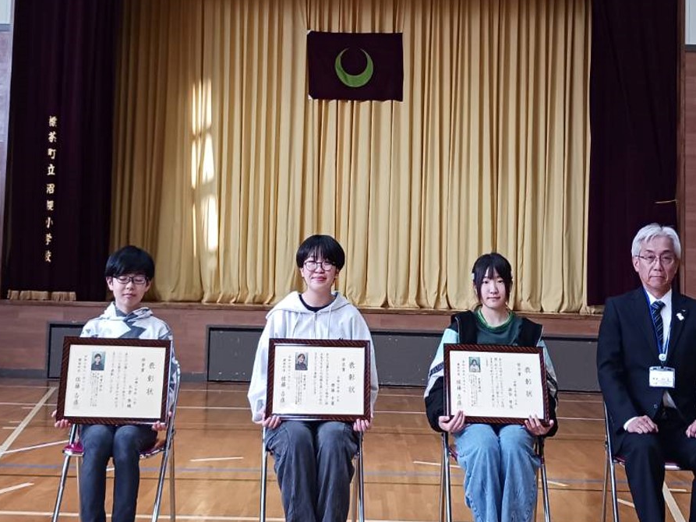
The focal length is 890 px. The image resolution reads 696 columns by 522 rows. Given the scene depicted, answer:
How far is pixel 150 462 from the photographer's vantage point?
17.9 feet

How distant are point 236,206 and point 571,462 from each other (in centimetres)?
665

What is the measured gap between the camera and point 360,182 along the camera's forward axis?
37.3 feet

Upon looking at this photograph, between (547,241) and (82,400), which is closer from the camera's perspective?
(82,400)

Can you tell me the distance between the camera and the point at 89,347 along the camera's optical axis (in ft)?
11.4

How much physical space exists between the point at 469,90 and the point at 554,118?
1131 mm

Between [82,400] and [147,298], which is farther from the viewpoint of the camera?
[147,298]

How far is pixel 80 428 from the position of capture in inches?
140

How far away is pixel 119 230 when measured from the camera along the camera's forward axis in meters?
11.3

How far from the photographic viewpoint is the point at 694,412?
3.45m

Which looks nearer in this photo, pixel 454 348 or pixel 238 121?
pixel 454 348

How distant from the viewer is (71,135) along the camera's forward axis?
1013 centimetres

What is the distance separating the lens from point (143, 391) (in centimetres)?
340

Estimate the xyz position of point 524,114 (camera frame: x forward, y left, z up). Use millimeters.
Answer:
(11383, -2249, 1850)

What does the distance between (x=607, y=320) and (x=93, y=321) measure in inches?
83.1

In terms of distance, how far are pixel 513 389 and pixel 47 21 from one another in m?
8.48

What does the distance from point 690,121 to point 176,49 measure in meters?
6.26

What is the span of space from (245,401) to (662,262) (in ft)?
18.1

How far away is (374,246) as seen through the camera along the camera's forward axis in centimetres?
1137

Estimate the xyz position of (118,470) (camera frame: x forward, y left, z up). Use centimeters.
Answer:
(320, 83, -76)

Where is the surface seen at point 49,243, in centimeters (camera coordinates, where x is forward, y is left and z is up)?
(1003, 332, 19)
